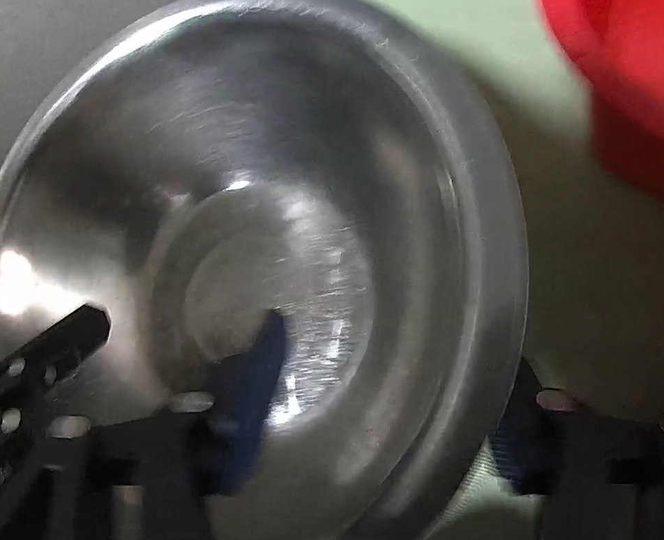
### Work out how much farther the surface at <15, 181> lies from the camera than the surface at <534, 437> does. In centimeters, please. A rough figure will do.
7 cm

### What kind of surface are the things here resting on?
They are resting on a pale green surface.

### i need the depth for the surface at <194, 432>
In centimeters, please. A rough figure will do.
7 cm

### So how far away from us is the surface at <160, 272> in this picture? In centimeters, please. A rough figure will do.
18 cm

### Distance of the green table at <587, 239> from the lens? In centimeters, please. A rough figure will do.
14 cm

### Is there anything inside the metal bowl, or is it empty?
It looks empty

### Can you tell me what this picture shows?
A close view from above of a shiny metal bowl between the dark jaws of a gripper, with part of a bright red object in the upper right corner.

